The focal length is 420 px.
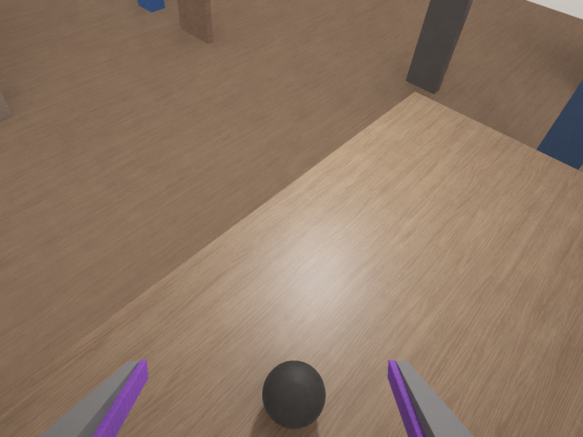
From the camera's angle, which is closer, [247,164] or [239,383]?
[239,383]

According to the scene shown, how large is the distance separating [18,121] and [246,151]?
3.996 ft

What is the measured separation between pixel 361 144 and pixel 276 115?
1667 millimetres

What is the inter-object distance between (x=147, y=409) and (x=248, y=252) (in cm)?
24.4

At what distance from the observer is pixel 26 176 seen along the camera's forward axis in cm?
194.4

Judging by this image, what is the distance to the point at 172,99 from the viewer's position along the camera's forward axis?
2431 mm

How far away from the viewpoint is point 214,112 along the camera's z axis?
2.373m

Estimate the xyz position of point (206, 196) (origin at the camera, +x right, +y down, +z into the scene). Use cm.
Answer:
(-39.9, -10.4, 194.5)

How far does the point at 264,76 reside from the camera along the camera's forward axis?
2664 millimetres

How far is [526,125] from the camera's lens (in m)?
2.512

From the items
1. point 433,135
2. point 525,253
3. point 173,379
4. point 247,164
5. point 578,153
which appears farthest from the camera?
point 247,164

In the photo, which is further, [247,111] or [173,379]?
[247,111]

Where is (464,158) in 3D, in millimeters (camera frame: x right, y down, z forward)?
(334, -117, 806)

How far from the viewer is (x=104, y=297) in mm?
1568

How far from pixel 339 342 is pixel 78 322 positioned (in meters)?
1.283

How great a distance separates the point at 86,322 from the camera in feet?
4.914

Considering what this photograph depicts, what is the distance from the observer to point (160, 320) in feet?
1.778

